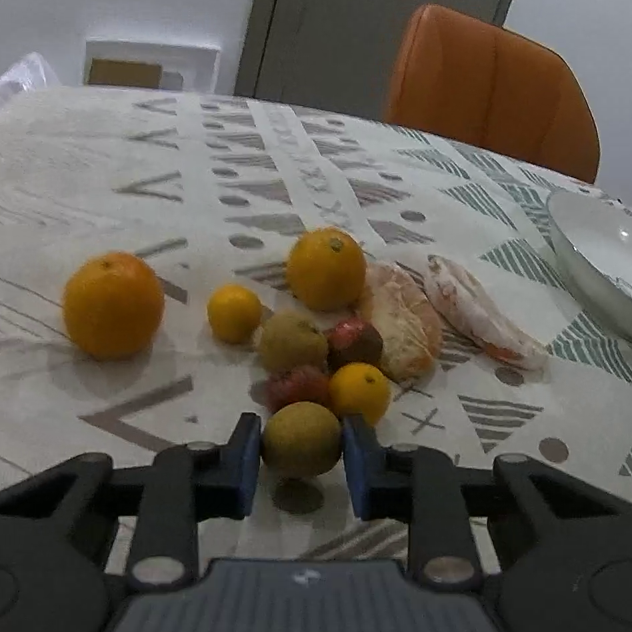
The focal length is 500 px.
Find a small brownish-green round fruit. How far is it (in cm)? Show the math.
Pixel: (301, 435)
Endpoints: (301, 402), (301, 477)
Size in the image = 477 − 402 = 75 px
Physical size ≈ 2.2 cm
Distance from the camera = focal length × physical size / size in the image = 500 × 2.2 / 75 = 14.7 cm
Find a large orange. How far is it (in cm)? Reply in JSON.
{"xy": [111, 300], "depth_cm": 17.3}
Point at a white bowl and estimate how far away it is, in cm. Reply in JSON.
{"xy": [627, 270], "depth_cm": 38.3}
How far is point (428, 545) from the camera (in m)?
0.07
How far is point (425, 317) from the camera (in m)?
0.23
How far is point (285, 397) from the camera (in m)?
0.18
